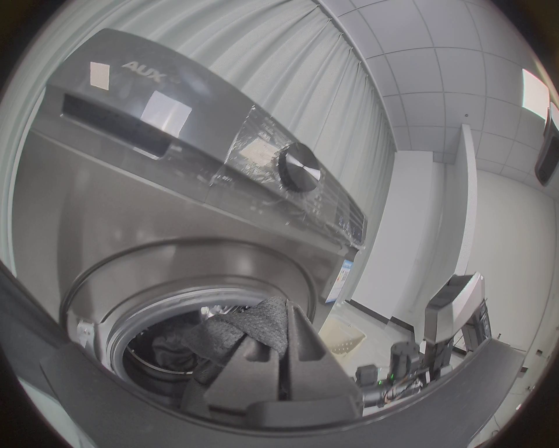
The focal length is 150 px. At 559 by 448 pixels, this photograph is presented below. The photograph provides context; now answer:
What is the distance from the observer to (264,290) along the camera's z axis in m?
0.211

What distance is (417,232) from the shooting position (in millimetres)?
1816

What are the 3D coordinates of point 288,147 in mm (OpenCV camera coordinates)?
(10, -83, 156)

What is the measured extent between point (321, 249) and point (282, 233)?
3.94 inches

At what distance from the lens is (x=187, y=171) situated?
11.2 centimetres

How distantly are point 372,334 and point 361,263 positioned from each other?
3.335 feet

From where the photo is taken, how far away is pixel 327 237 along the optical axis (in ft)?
0.836

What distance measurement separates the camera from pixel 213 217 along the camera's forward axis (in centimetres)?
13.6

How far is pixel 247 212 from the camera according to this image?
0.510 ft

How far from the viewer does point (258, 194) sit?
0.156m

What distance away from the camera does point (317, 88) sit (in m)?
0.856

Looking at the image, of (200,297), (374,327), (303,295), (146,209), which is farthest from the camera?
(374,327)

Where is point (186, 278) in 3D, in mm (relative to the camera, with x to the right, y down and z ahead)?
(-98, 59, 141)

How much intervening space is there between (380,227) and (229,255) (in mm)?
2674

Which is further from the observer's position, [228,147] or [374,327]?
[374,327]

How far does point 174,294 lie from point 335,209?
0.845ft

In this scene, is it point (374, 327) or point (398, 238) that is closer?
point (374, 327)

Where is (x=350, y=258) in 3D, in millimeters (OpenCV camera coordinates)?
(175, 87, 346)

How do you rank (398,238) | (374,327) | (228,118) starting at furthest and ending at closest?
1. (398,238)
2. (374,327)
3. (228,118)

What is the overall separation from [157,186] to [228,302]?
150 mm

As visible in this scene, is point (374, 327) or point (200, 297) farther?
point (374, 327)

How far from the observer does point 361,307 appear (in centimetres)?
203.1

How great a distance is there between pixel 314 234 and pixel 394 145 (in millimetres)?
3205
